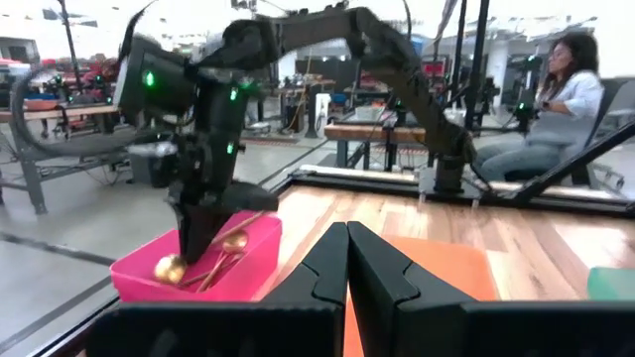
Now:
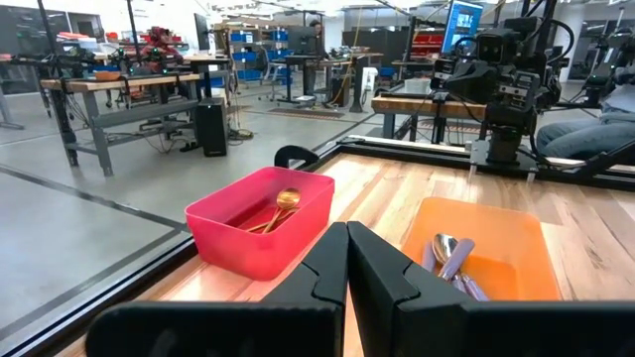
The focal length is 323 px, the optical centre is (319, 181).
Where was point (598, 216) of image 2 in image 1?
[537, 240]
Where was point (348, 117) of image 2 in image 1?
[304, 143]
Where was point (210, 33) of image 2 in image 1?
hidden
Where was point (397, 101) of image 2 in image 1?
[348, 129]
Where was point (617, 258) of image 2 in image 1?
[556, 283]
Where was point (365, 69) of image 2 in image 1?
[319, 96]
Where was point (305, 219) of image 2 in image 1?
[252, 264]
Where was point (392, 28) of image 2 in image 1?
[343, 57]
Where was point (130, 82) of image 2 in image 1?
[68, 112]
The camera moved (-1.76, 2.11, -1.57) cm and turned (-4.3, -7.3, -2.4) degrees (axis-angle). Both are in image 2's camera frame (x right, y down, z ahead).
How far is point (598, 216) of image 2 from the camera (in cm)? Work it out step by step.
In image 1: (537, 240)
Lens distortion: small
With the camera's turn undone = (537, 240) rotated by (4.3, 7.3, 2.4) degrees = (597, 231)
Disparity in y = 231 − 216 = 15 px
Pixels from centre = 231 − 181 = 50 px
Depth = (focal length × move down − pixels from centre × move ahead) / disparity = (323 × 2.11 − 50 × (-1.57)) / 15 = (681.53 − (-78.5)) / 15 = 760.03 / 15 = 50.7 cm
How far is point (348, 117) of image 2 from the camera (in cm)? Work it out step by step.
In image 1: (304, 143)
Lens distortion: small
With the camera's turn undone = (304, 143) rotated by (4.3, 7.3, 2.4) degrees = (347, 118)
Disparity in x = 347 − 348 = -1 px, too small to triangulate
Depth ≈ 517.1 cm
